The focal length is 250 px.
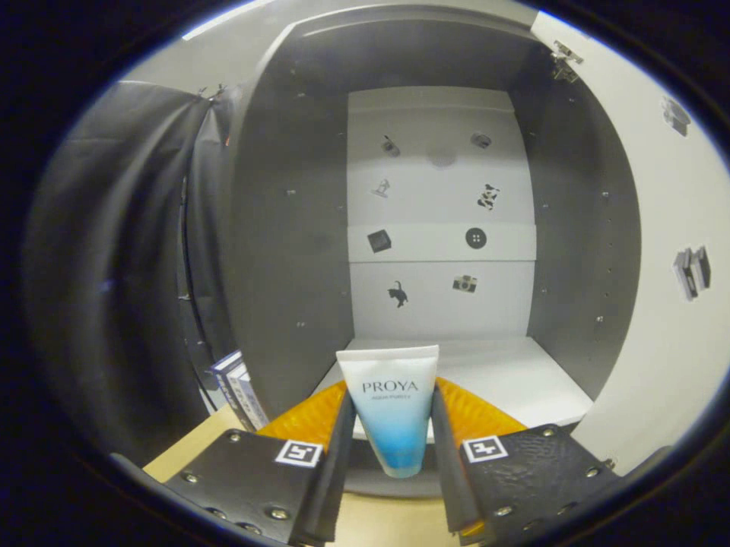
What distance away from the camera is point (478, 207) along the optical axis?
40.9cm

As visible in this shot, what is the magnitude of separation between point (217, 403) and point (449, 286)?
97.6cm

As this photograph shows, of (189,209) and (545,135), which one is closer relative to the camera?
(545,135)

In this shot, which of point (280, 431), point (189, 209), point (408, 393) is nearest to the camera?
point (280, 431)

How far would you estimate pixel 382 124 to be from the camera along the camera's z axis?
43.1cm

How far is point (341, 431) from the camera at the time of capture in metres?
0.09

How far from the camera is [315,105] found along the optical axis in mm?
286

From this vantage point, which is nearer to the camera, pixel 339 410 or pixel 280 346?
pixel 339 410

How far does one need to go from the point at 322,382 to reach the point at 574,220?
0.44m

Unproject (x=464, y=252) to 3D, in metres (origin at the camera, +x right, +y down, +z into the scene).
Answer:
(0.178, -0.045, 0.424)

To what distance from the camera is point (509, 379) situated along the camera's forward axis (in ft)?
0.85

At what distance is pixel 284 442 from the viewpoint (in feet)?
0.22

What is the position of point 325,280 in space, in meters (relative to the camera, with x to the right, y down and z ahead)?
(-0.057, 0.012, 0.358)

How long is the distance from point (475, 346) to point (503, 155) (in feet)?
1.39

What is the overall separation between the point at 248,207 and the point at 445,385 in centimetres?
21.2

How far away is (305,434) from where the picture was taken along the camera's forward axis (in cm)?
8.0

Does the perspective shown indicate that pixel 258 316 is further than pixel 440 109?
No

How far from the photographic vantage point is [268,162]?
8.29 inches

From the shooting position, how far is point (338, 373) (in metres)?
0.33

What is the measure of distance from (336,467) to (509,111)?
657 mm

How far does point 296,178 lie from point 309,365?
0.26 m

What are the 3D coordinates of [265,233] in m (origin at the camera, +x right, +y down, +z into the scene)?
(-0.094, -0.043, 0.219)

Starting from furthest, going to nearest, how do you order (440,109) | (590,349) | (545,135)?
1. (440,109)
2. (545,135)
3. (590,349)
